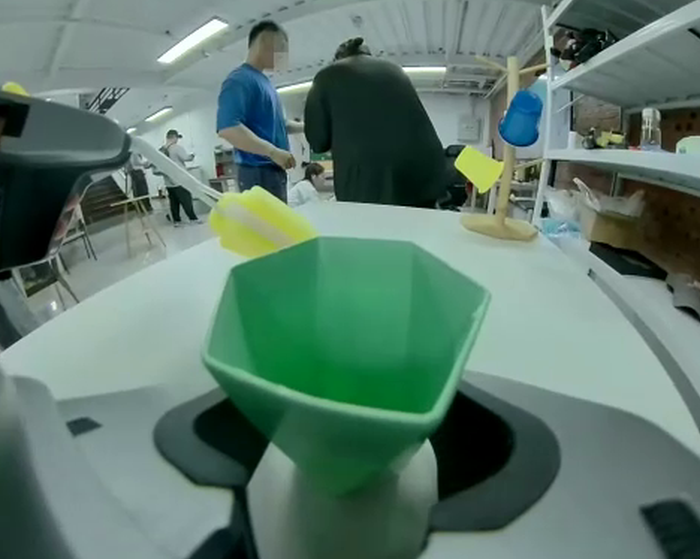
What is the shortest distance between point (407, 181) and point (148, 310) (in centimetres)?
78.6

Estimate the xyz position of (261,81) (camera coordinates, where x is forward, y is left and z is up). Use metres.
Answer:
(0.786, 0.430, 0.919)

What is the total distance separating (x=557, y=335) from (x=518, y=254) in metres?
0.184

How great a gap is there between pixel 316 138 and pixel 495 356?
946 millimetres

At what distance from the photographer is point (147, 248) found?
2.408m

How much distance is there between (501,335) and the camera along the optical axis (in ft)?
0.529

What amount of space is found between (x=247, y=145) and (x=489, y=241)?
0.968 metres

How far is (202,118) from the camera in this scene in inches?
143.58

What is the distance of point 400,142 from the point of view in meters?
0.697

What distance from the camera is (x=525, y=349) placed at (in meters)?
0.145

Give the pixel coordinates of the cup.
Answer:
(343, 329)

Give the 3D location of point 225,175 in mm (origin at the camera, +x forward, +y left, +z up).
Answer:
(4159, 2697, 2171)

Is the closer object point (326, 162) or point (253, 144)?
point (253, 144)

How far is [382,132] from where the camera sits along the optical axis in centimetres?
69.3

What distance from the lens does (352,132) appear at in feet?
2.358

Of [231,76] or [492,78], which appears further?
[492,78]

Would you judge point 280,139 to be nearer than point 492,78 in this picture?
Yes

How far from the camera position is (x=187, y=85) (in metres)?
2.817
